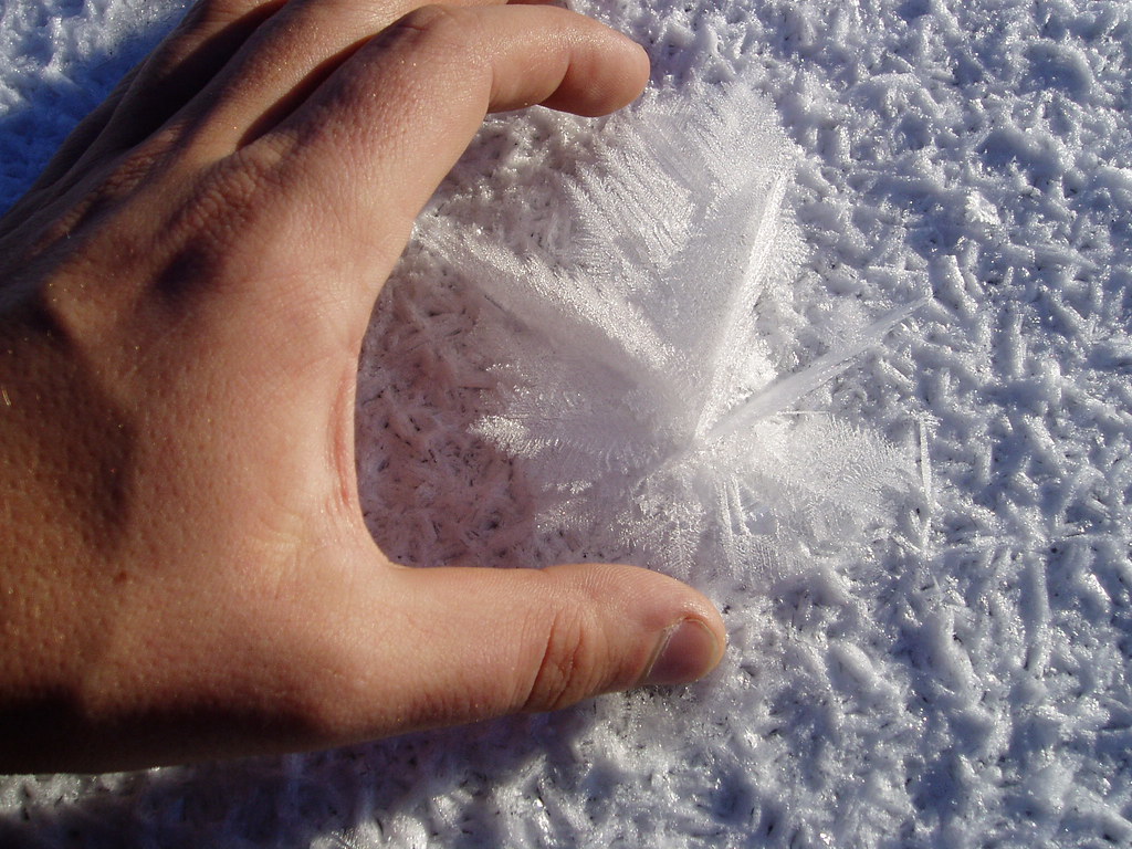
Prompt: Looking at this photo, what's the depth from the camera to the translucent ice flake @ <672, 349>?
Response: approx. 161 mm

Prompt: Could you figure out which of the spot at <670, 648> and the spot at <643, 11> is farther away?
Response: the spot at <643, 11>

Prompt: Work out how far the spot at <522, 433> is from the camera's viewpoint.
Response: approx. 156 mm

